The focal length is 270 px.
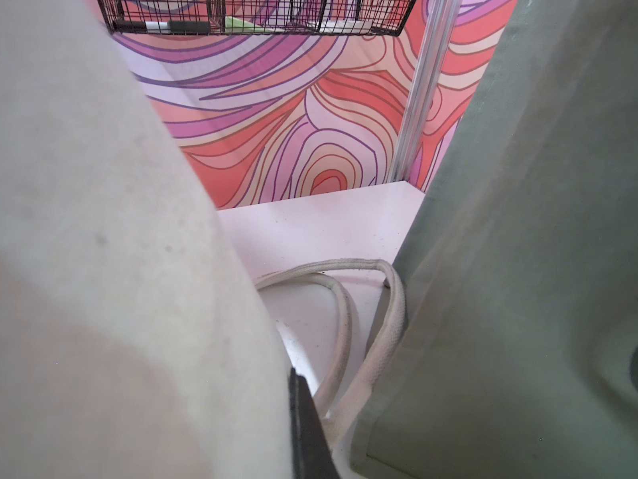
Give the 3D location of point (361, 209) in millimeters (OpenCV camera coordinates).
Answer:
(79, -55, 546)

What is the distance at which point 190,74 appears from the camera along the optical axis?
0.414 metres

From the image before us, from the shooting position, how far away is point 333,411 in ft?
0.458

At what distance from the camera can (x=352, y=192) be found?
23.59 inches

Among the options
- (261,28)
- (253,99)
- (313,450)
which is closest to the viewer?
(313,450)

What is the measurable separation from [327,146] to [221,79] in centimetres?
24.5

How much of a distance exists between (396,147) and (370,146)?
7.4 cm

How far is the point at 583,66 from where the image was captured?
0.285 feet

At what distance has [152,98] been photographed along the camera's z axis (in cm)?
40.6

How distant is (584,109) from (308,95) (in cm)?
49.0

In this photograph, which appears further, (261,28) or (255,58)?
(255,58)

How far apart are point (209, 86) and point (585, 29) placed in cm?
47.6

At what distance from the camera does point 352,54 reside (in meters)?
0.513

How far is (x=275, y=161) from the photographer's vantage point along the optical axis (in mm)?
555

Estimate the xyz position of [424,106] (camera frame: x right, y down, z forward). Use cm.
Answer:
(22.3, -27.0, 61.3)

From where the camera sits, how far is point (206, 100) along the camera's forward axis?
444 mm

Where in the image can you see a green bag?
(540, 249)

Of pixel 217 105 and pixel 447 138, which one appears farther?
pixel 447 138
